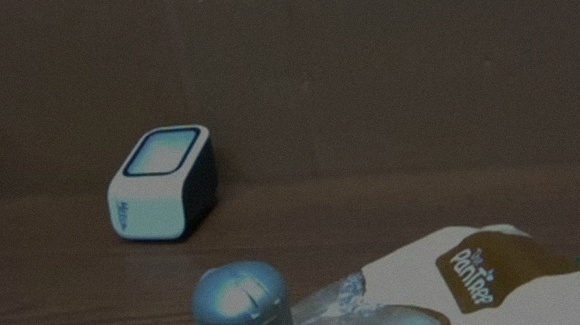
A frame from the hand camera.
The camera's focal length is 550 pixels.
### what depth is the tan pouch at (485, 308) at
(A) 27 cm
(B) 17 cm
(A) 27 cm

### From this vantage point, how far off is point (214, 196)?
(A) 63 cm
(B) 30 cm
(A) 63 cm

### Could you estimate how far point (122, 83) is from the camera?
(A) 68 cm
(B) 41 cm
(A) 68 cm

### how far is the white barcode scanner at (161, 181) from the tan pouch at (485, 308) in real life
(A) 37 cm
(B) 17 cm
(A) 37 cm

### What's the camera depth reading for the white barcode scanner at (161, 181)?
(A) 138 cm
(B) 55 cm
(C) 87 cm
(B) 55 cm

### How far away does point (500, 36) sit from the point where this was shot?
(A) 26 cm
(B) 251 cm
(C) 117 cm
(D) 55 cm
(D) 55 cm

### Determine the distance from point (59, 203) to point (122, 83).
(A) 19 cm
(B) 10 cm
(A) 19 cm

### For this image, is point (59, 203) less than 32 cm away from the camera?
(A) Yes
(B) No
(B) No

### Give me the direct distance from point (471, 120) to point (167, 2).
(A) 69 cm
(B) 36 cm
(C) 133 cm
(B) 36 cm

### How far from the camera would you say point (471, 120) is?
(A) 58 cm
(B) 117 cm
(A) 58 cm

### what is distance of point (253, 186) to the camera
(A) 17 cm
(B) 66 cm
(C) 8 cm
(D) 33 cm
(B) 66 cm

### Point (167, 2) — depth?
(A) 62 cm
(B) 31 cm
(A) 62 cm

